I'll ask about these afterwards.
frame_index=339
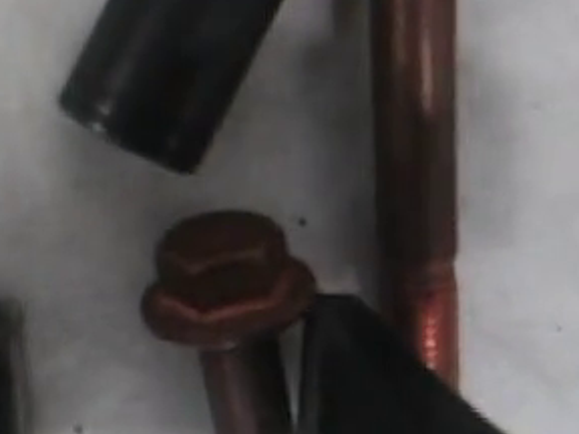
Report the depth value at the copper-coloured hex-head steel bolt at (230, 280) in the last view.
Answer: About 113 millimetres.
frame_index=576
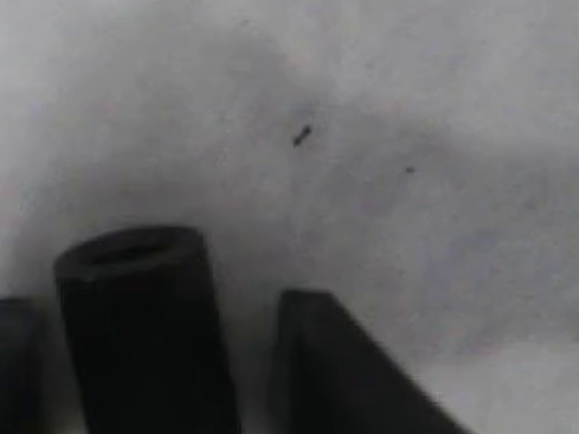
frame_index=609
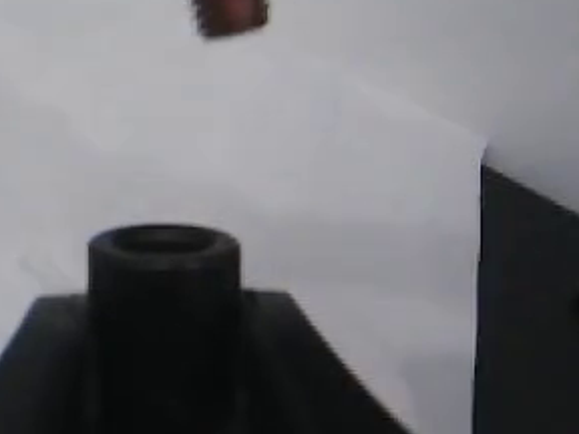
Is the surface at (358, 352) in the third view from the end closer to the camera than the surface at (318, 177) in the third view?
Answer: Yes.
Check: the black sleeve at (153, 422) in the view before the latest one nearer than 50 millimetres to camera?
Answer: No.
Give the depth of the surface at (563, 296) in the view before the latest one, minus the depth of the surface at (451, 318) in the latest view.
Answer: -392 millimetres.
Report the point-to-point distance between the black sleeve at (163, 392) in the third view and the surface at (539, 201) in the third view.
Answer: About 556 millimetres.
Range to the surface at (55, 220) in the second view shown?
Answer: About 117 millimetres.
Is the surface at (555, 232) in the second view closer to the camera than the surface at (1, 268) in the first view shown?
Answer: No.
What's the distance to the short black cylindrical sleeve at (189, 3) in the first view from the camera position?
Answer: About 98 millimetres.
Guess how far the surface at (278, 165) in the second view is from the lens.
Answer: About 126 millimetres.
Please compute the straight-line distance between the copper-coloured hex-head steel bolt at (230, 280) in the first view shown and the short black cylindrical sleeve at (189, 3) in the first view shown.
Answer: About 32 millimetres.
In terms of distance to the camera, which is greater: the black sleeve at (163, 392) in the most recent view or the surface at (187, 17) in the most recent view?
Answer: The surface at (187, 17) in the most recent view.
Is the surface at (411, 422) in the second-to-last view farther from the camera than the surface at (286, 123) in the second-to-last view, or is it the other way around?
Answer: The surface at (286, 123) in the second-to-last view.
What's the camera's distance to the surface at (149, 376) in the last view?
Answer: About 109 millimetres.
